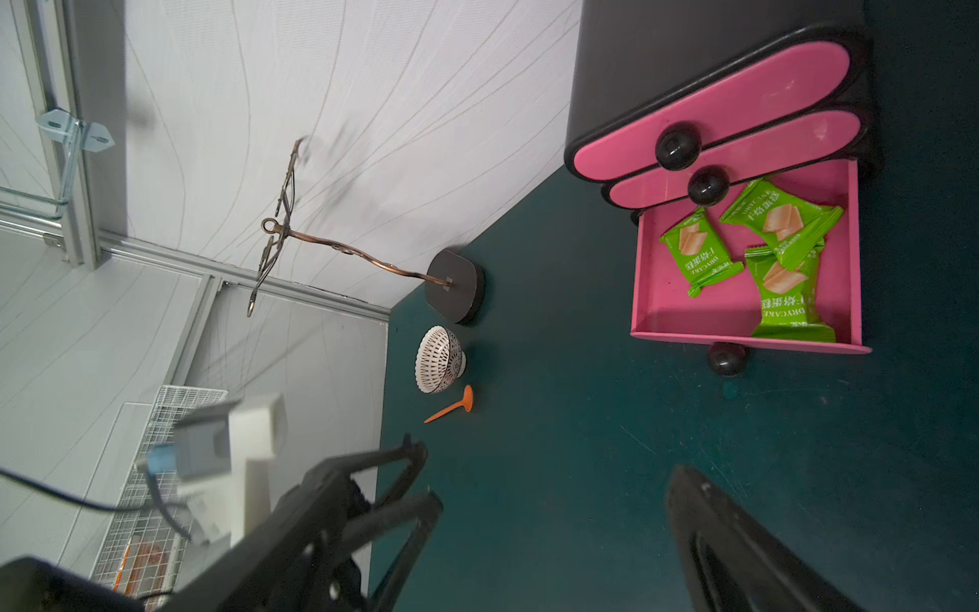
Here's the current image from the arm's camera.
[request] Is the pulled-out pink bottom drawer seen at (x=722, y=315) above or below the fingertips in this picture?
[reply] In the picture, the pulled-out pink bottom drawer seen at (x=722, y=315) is above the fingertips.
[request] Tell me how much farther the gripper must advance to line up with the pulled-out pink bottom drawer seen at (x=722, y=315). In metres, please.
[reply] About 0.23 m.
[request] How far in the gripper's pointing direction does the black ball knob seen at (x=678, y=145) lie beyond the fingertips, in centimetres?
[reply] About 20 cm along the axis.
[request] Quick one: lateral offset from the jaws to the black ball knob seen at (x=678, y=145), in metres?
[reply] Should be 0.13 m right.
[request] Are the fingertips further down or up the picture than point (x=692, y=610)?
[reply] In the picture, the fingertips appear further up.
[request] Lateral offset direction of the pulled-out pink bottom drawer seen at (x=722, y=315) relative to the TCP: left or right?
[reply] The pulled-out pink bottom drawer seen at (x=722, y=315)? right.
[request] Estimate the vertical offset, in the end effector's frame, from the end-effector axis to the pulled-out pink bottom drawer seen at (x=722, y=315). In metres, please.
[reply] The gripper should go 0.08 m down.
